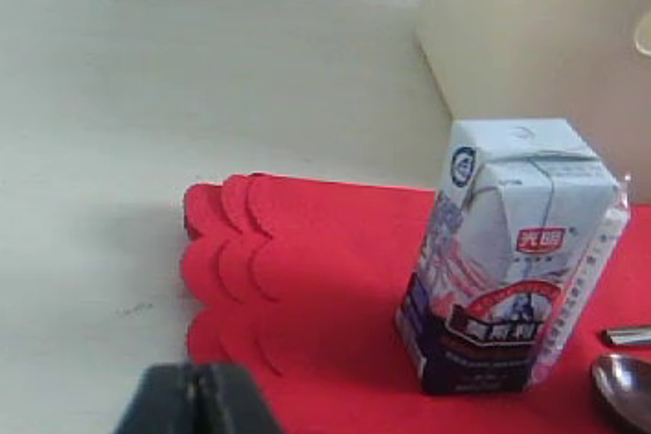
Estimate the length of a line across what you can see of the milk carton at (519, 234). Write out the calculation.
Actual size: about 10.6 cm
Endpoints: (473, 390), (554, 119)
Apparent size = sqrt((554 - 473)^2 + (390 - 119)^2) = 283 px
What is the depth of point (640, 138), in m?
0.441
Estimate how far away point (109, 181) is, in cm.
46.3
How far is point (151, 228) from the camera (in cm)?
43.4
